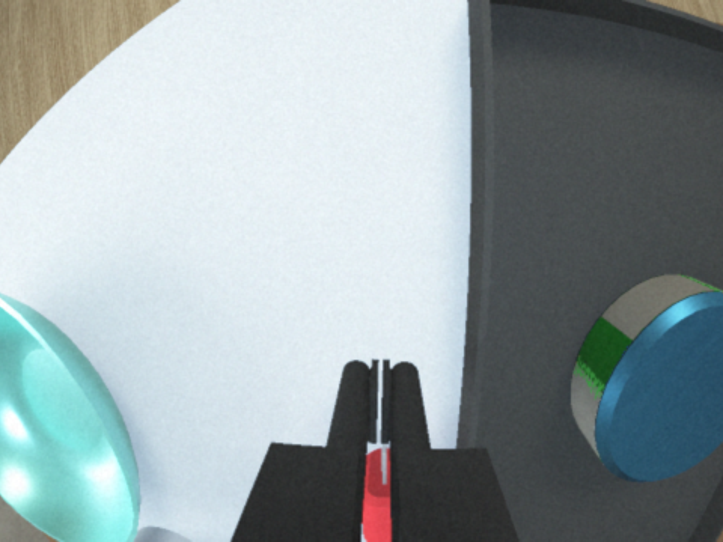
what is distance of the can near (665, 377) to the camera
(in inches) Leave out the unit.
4.5
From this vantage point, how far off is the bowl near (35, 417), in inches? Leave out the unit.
7.3
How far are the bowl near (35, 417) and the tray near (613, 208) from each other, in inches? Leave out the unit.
12.5
